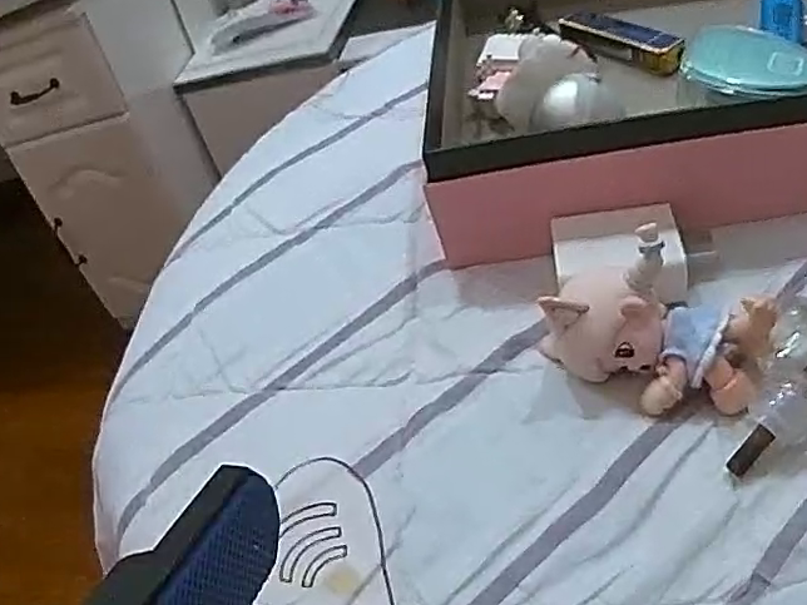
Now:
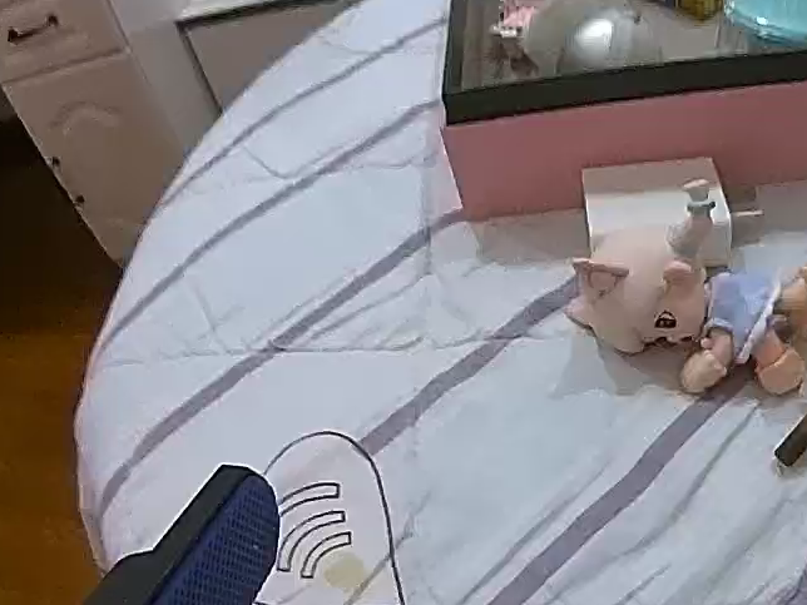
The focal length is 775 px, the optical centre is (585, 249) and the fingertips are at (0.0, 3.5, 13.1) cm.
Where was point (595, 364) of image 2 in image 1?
[564, 392]
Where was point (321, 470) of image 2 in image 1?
[319, 492]
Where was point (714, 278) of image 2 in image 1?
[671, 312]
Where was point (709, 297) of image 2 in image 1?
[665, 329]
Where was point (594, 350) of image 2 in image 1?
[563, 380]
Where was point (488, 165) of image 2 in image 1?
[466, 218]
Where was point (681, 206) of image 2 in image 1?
[634, 247]
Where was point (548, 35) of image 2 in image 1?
[519, 97]
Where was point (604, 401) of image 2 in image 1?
[572, 425]
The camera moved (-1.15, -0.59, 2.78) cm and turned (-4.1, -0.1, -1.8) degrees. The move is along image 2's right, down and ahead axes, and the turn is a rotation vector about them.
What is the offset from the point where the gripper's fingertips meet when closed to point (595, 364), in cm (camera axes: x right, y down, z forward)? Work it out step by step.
Same point in image 1: (564, 392)
Lens distortion: small
Without the rotation = (564, 392) rotated by (4.1, 0.1, 1.8) degrees = (562, 335)
Disparity in x = 562 - 595 = -33 px
Pixels from centre = 562 - 585 = -23 px
Depth = (focal length · move right - pixels from centre · move ahead) / disparity = (775 · (-1.15) - (-23) · 2.78) / (-33) = (-891.25 - (-63.94)) / (-33) = -827.31 / (-33) = 25.1 cm
Right of the camera = (x - centre x) · depth / focal length = (595 - 585) · 25.1 / 775 = 0.3 cm
Down from the camera = (y - centre y) · depth / focal length = (364 - 249) · 25.1 / 775 = 3.7 cm
From the fingertips = (right, down, depth) - fingertips = (0.3, 3.7, 25.1) - (0.0, 3.5, 13.1) = (0.3, 0.2, 12.0) cm
Between the fingers? no
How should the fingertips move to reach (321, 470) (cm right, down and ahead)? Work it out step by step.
Same point in image 1: (319, 492)
Lens distortion: too large to triangulate
Estimated depth ≈ 22.5 cm
Right of the camera ≈ -8.2 cm
Down from the camera ≈ 6.9 cm
From the fingertips = (right, down, depth) - fingertips = (-8.2, 6.9, 22.5) - (0.0, 3.5, 13.1) = (-8.2, 3.4, 9.4) cm
Between the fingers? no
